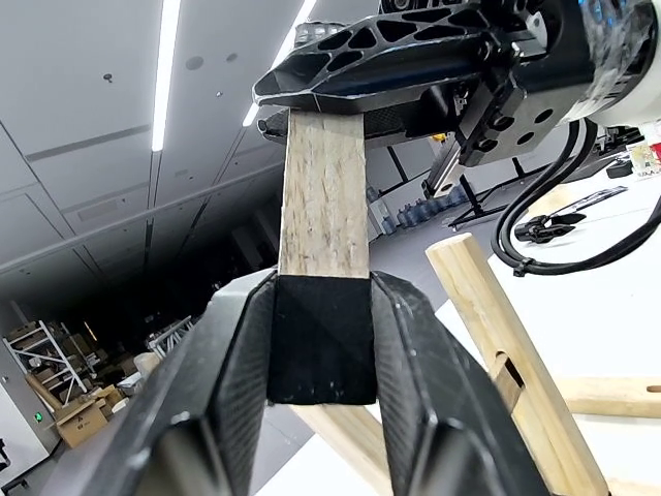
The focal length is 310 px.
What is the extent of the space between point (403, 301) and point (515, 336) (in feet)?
0.682

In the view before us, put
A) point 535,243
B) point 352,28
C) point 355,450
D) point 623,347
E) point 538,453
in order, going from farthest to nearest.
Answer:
1. point 535,243
2. point 623,347
3. point 538,453
4. point 355,450
5. point 352,28

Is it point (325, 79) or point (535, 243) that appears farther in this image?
point (535, 243)

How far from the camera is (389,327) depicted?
0.234ft

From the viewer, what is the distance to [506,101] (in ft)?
0.360

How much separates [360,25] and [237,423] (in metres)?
0.129

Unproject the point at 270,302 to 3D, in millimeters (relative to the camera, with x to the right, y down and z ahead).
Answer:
(-17, 10, 86)

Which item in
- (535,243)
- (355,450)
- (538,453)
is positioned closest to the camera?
(355,450)

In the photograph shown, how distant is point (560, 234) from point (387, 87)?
32.13 inches

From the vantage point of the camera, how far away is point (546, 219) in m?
0.750

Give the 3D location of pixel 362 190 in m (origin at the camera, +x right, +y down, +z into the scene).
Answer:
(0.011, -0.026, 0.108)

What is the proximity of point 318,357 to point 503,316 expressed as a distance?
20.1 centimetres

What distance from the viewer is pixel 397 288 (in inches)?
3.08

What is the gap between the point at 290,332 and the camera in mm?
88

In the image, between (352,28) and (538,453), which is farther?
(538,453)

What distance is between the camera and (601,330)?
411mm

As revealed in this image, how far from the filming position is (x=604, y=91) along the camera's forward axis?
0.129 metres

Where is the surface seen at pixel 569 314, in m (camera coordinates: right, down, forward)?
(0.359, 0.075, 0.471)

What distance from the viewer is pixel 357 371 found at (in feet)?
0.278

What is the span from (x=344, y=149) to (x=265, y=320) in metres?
0.068

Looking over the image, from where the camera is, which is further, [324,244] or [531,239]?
[531,239]

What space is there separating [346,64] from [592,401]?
1.211ft

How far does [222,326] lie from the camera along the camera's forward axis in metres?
0.063
